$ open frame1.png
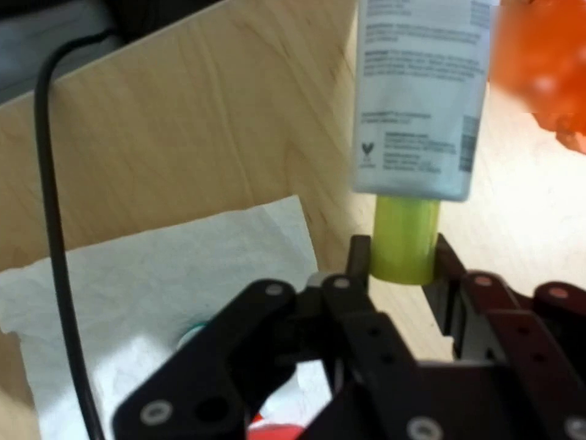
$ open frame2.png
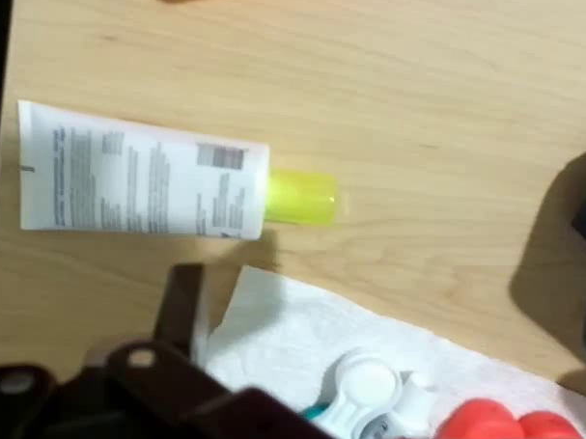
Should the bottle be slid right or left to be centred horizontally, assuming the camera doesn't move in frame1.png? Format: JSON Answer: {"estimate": "left"}
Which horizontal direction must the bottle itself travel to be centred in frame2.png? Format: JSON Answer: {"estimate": "right"}
